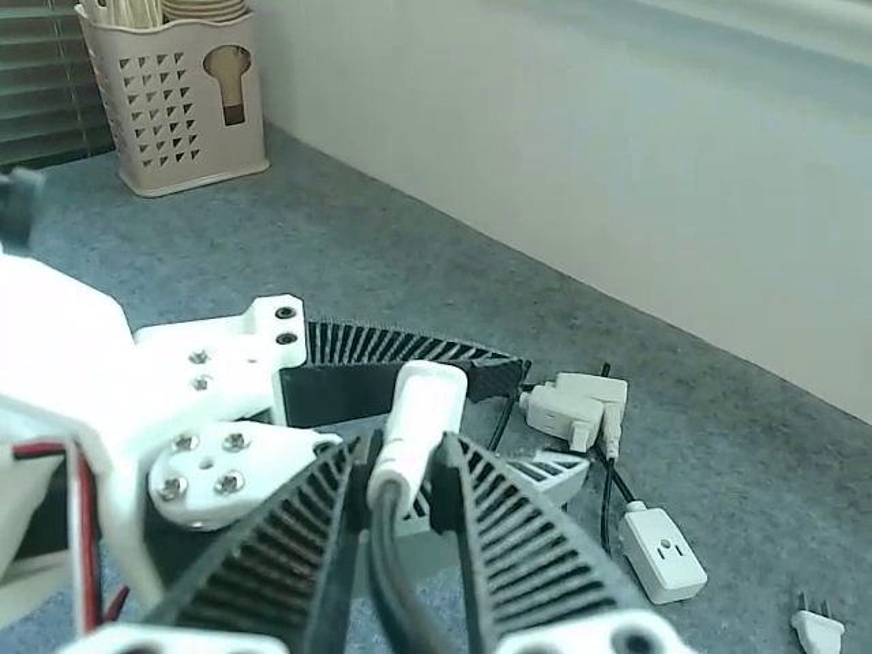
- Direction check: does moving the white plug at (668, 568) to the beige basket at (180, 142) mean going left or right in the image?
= left
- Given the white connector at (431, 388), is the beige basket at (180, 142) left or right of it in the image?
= left
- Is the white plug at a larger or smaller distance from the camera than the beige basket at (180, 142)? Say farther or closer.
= closer
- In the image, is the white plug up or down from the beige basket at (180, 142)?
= down
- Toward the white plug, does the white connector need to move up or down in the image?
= down
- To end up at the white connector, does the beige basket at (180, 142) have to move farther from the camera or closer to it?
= closer
